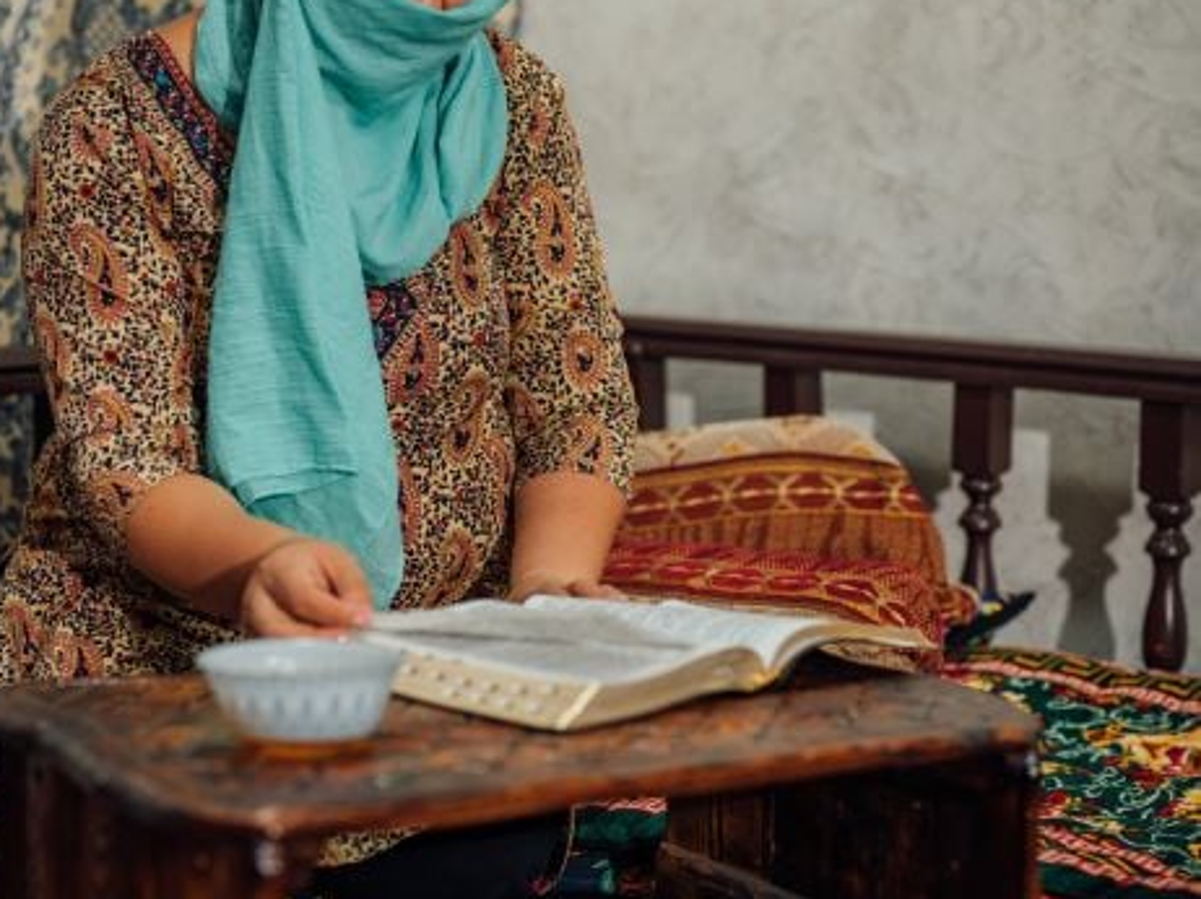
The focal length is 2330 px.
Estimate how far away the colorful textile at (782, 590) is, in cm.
249.2
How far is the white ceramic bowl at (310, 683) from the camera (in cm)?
138.3
